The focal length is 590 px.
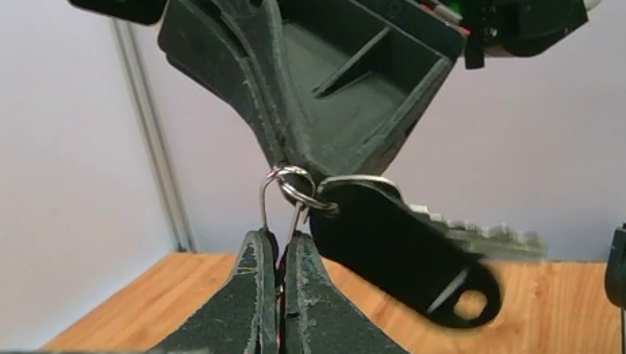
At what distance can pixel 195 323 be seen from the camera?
88mm

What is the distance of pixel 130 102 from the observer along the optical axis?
998 millimetres

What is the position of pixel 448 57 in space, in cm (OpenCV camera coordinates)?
(4.4, -3.9, 19.4)

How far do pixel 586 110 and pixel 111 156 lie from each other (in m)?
0.709

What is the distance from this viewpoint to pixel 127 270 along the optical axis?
0.974 m

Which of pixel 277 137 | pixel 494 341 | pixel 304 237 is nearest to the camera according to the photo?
pixel 304 237

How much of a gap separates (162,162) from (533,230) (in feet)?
2.050

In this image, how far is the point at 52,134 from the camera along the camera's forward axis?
854mm

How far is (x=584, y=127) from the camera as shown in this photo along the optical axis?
0.748 meters

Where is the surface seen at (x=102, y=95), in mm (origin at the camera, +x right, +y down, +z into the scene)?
(-348, -134, 944)

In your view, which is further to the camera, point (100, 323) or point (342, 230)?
point (100, 323)

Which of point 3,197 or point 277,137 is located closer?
point 277,137

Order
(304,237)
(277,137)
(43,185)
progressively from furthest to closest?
(43,185), (277,137), (304,237)

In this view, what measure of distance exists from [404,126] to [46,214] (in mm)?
786

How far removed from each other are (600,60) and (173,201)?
72.2 cm

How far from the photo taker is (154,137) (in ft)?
3.372

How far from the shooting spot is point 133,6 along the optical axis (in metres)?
0.238

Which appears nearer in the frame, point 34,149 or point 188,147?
point 34,149

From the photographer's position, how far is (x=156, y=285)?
914 millimetres

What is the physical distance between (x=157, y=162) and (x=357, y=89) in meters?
0.908

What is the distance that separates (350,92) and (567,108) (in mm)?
649

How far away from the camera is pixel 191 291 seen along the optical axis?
87.6 centimetres

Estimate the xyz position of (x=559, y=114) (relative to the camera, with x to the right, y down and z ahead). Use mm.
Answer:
(311, -80, 754)
